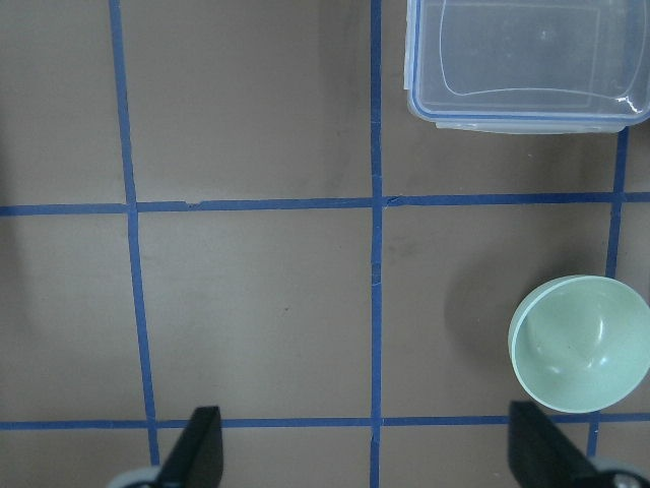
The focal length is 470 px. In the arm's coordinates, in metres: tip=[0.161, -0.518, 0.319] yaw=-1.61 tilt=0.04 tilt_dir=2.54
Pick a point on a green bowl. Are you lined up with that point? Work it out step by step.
Green bowl: pixel (579, 338)
Going straight down, the gripper lands at: (346, 260)
Offset right in the image: about 0.240 m
Offset up in the image: about -0.084 m
Image right, in the arm's axes = (cos(yaw), sin(yaw)) = (cos(-1.61), sin(-1.61)) = (-0.039, -0.999)
Image up, in the arm's axes = (-sin(yaw), cos(yaw)) = (0.999, -0.039)
Move = offset right * image right + offset up * image up = 0.240 * (-0.039, -0.999) + (-0.084) * (0.999, -0.039) = (-0.093, -0.236) m
Goal = tip + move = (0.161, -0.518) + (-0.093, -0.236) = (0.068, -0.754) m
Length of the move = sqrt((-0.093)^2 + (-0.236)^2) = 0.254 m
Lined up (within 0.02 m)? 0.254 >= 0.02, so no
